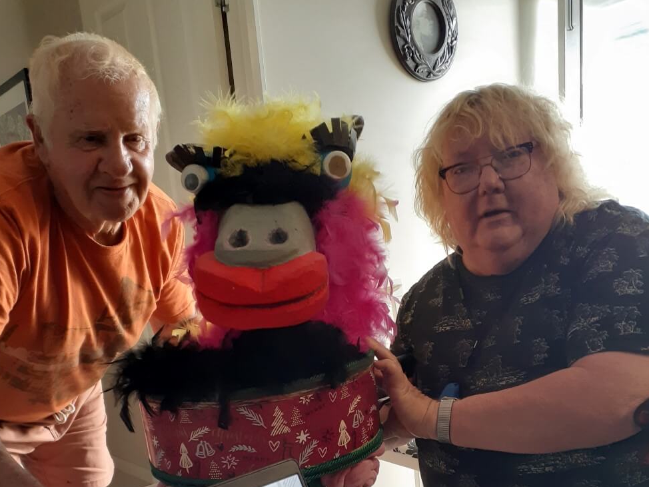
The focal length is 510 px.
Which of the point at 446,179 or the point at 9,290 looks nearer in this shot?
the point at 9,290

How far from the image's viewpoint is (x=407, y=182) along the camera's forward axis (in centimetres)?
219

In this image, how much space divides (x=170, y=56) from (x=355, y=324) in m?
1.41

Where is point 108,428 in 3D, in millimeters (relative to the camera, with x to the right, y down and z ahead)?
(-966, 831, 2292)

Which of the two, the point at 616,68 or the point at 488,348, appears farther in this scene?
the point at 616,68

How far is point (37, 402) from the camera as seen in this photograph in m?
1.03

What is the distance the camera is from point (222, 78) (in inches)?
66.8

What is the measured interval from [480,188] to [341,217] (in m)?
0.37

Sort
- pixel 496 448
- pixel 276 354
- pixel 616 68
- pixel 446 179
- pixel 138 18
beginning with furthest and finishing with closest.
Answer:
pixel 616 68 > pixel 138 18 > pixel 446 179 > pixel 496 448 > pixel 276 354

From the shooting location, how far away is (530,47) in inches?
102

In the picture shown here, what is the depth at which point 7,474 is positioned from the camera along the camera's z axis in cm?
69

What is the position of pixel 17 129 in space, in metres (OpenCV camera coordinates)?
(-1.44, -0.53, 2.39)

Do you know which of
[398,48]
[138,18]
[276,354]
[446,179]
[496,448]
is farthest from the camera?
[398,48]

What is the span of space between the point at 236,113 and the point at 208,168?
87 mm

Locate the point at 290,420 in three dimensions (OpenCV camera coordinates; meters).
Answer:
(-0.04, 0.20, 0.59)

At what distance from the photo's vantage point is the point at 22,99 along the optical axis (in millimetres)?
2296

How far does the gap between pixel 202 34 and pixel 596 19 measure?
207cm

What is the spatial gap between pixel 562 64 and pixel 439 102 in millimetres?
706

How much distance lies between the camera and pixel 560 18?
2447 mm

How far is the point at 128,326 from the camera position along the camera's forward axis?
3.54 ft

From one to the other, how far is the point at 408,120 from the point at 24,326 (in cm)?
168

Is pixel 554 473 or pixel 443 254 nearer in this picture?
pixel 554 473

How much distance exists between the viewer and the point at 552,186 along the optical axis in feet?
3.01
